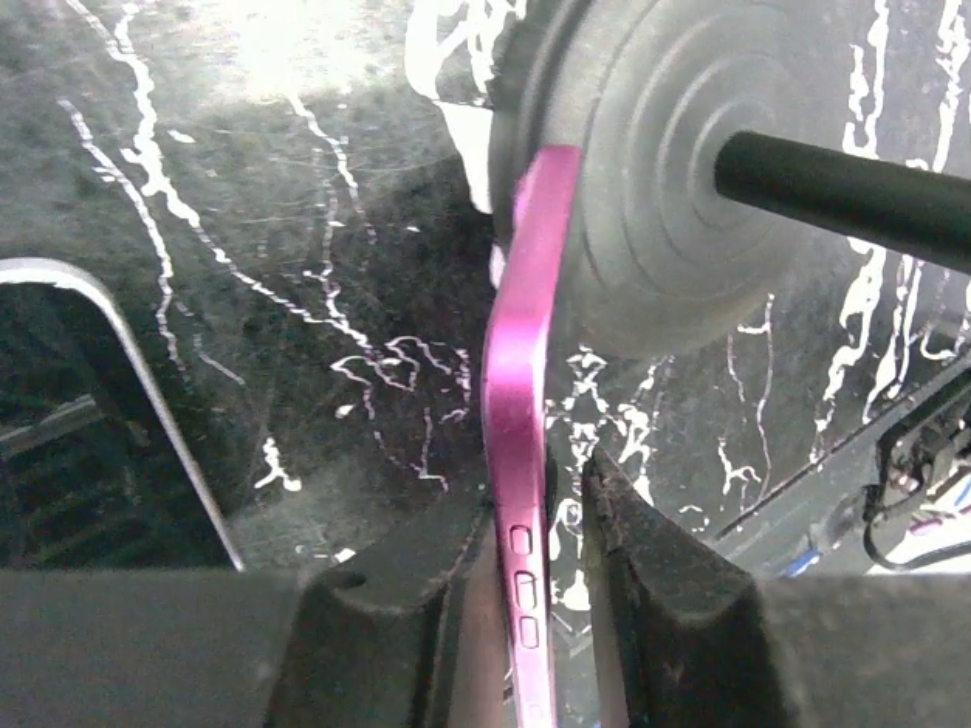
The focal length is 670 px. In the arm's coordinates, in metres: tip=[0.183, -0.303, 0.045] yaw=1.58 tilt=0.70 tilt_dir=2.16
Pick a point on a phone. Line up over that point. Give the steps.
Phone: at (56, 471)
Spot straight below the gripper: (472, 392)
Offset right in the picture ≈ -0.087 m
Offset up in the picture ≈ 0.015 m, ignoring height (the point only appears below the landing spot because of the viewpoint)
Picture right, in the arm's axes = (cos(yaw), sin(yaw)) = (cos(1.58), sin(1.58)) = (-0.009, 1.000)
Picture up, in the arm's axes = (-sin(yaw), cos(yaw)) = (-1.000, -0.009)
Move = offset right × picture right + offset up × picture up = -0.087 × (-0.009, 1.000) + 0.015 × (-1.000, -0.009) = (-0.014, -0.087) m
Target = tip + move = (0.183, -0.303) + (-0.014, -0.087) = (0.169, -0.390) m
Length of the move = √((-0.014)² + (-0.087)²) = 0.088 m
Lined up already (within 0.02 m)? 0.088 ≥ 0.02, so no
